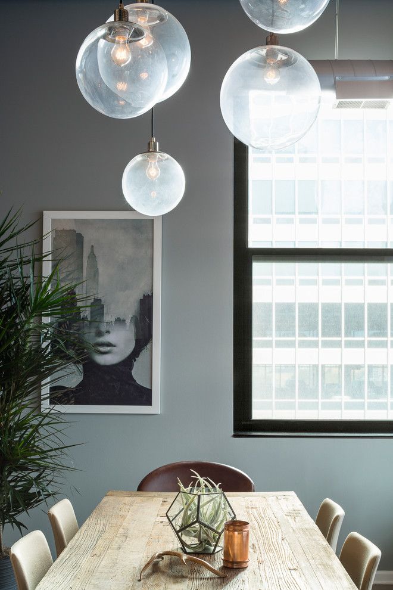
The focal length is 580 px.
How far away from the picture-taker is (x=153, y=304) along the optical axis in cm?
352

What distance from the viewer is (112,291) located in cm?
353

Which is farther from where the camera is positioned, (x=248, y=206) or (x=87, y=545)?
(x=248, y=206)

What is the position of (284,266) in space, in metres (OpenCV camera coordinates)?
(0.56, -0.18, 3.62)

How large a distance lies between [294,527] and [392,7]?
125 inches

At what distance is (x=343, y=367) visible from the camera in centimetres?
358

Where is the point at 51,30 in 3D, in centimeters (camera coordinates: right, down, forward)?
(-92, -167, 364)

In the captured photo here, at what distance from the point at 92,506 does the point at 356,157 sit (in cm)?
271

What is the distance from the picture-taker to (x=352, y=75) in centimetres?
300

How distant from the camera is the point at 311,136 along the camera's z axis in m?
3.67

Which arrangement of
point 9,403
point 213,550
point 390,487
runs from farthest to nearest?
point 390,487 > point 9,403 > point 213,550

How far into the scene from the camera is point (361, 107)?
313 cm

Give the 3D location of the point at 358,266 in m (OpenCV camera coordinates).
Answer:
(1.02, -0.18, 3.62)

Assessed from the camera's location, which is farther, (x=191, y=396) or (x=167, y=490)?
(x=191, y=396)

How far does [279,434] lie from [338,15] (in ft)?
8.55

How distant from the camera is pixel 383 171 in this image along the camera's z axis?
3639mm

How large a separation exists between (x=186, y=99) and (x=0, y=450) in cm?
232

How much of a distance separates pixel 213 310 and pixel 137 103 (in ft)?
7.56

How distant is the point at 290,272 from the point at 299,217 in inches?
13.8

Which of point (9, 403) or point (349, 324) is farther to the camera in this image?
point (349, 324)

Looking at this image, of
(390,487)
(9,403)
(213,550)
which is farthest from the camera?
(390,487)

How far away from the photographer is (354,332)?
3594 millimetres

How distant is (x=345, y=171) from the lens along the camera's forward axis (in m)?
3.65
